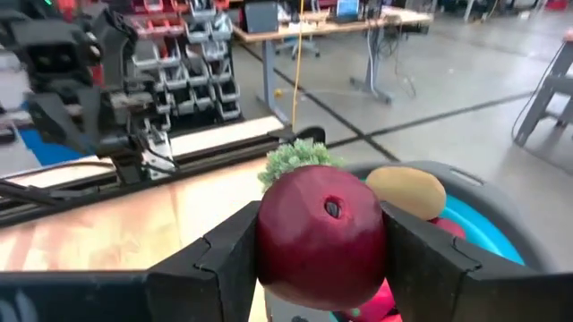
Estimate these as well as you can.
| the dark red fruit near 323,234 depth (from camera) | 0.08 meters |
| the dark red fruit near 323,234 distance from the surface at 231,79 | 2.33 meters |
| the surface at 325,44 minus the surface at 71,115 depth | 4.45 meters |
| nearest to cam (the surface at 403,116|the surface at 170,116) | The surface at 170,116 |
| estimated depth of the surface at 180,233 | 0.51 meters |
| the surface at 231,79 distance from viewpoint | 2.26 meters |
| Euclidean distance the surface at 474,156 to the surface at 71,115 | 2.46 meters |
